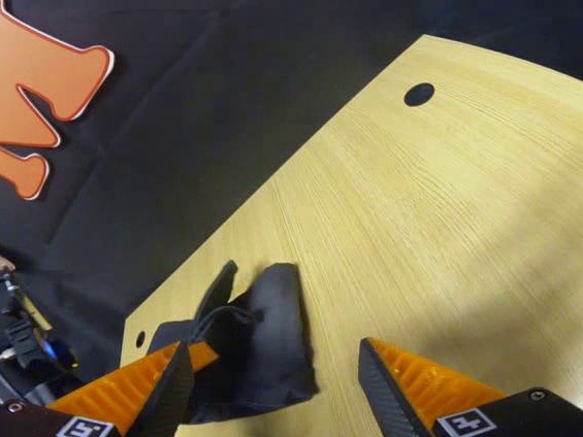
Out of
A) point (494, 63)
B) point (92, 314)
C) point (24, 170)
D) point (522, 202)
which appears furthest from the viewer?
point (92, 314)

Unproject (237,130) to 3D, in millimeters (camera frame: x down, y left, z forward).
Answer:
(-176, 93, 555)

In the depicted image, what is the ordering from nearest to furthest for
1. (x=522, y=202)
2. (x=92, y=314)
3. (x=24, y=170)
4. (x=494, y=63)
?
(x=522, y=202), (x=494, y=63), (x=24, y=170), (x=92, y=314)

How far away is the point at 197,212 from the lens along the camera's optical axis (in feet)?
2.17

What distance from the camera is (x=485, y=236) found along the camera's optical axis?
0.912ft

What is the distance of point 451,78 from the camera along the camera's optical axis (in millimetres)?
406

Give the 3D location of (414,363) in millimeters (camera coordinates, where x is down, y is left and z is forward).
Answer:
(69, -53, 120)

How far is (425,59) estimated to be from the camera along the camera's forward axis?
47.0 centimetres

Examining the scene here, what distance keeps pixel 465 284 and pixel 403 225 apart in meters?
0.11

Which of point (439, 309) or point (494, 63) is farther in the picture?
point (494, 63)

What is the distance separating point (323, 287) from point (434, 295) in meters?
0.15

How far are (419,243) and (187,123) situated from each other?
419 mm

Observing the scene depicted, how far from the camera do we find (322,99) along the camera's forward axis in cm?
56.4

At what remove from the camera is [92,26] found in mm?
334

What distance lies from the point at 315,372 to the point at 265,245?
0.26m

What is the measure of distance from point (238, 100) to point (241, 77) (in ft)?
0.15

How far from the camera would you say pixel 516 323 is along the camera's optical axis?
21.4 centimetres

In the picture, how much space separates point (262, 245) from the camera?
54.3cm

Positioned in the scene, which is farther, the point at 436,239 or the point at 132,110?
the point at 132,110

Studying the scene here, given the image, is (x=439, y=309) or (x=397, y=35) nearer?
(x=439, y=309)

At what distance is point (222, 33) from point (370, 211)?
36.9 cm

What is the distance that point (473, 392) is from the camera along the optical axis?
0.09m

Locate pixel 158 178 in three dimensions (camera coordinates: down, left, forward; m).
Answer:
(-0.083, 0.246, 0.573)
